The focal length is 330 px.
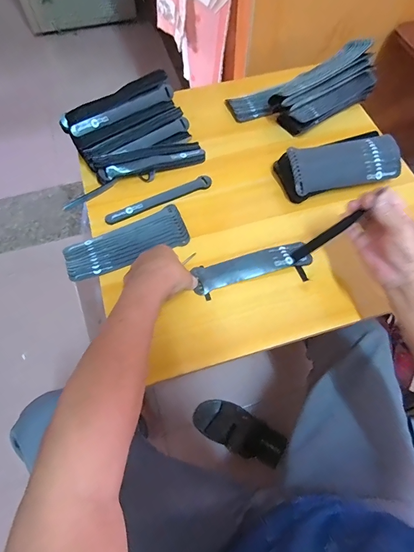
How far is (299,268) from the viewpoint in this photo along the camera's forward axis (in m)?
0.539

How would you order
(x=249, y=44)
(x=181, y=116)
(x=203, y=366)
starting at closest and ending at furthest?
(x=203, y=366)
(x=181, y=116)
(x=249, y=44)

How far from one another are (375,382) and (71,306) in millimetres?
1074

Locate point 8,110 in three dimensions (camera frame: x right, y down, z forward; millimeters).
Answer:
(-1109, -926, 1858)

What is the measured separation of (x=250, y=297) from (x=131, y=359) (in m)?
0.246

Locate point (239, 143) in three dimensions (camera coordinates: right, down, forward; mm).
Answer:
(66, -267, 670)

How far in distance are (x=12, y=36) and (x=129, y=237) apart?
1.782 m

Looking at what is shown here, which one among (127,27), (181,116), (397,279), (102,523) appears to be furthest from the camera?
(127,27)

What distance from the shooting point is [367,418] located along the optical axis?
55.3cm

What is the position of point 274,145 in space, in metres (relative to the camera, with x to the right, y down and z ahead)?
(0.136, -0.262, 0.667)

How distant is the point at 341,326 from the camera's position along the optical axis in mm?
494

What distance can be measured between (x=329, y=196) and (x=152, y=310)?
393mm

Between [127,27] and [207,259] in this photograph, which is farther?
[127,27]

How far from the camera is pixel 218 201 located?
63.2 cm

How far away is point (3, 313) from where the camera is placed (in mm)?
1135

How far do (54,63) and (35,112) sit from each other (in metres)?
0.290

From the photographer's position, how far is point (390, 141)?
0.587 metres

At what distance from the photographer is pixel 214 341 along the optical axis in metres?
0.493

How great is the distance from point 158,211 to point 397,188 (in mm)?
444

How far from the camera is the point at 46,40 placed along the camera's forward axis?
1.678 metres

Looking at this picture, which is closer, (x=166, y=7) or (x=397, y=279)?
(x=397, y=279)

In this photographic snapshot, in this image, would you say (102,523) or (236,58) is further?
(236,58)

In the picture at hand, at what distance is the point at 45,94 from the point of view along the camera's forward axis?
1838 mm
